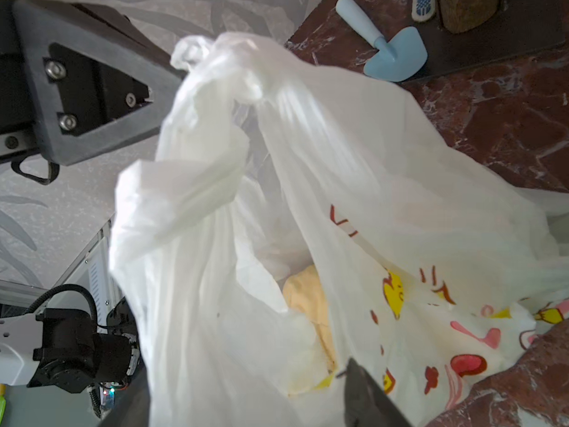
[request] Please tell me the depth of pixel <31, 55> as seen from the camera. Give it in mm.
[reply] about 119 mm
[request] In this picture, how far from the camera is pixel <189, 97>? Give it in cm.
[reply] about 8.0 cm
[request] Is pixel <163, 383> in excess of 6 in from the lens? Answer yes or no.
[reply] no
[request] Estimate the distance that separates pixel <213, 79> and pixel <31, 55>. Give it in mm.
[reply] about 102 mm
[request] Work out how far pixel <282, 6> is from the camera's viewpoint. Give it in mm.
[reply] about 582 mm
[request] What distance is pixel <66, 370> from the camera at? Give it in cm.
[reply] about 36.4 cm
